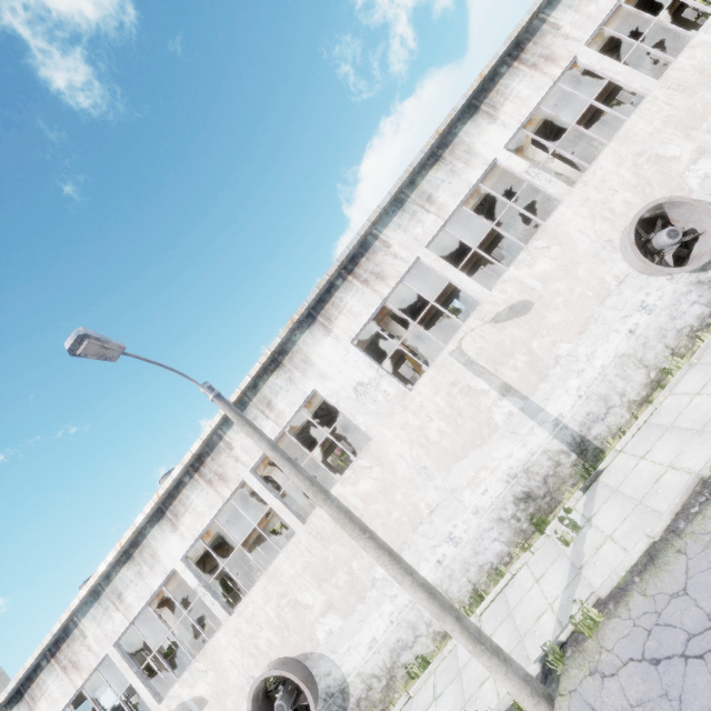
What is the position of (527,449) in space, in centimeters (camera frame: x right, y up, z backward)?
(519, -284, -1075)

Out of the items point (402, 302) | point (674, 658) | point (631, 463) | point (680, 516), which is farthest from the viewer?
point (402, 302)

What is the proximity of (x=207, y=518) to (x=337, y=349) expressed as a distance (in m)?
7.57

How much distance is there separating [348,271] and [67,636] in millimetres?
17056

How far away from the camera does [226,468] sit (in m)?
12.6

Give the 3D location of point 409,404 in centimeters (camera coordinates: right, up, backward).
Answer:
(175, -161, -1157)

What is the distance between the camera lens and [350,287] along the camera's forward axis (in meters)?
12.4

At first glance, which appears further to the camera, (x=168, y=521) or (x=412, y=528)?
(x=168, y=521)

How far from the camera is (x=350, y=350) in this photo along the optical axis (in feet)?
39.8

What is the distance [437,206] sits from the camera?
12008 millimetres

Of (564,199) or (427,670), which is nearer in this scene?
(427,670)

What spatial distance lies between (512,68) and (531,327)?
8.81 meters

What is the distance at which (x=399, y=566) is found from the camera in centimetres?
684

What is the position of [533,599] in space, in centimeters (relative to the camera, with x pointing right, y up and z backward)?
(427, -584, -852)

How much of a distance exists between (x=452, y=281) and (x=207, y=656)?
49.8 feet

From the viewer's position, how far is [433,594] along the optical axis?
6.69 m

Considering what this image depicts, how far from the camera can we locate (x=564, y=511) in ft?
31.7

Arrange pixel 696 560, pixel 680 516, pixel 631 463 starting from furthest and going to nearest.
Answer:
pixel 631 463
pixel 680 516
pixel 696 560

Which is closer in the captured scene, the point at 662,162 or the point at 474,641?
the point at 474,641

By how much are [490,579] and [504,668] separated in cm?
470

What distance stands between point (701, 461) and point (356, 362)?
8.68 m

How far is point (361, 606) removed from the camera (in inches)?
444

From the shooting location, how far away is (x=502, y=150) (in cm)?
1175
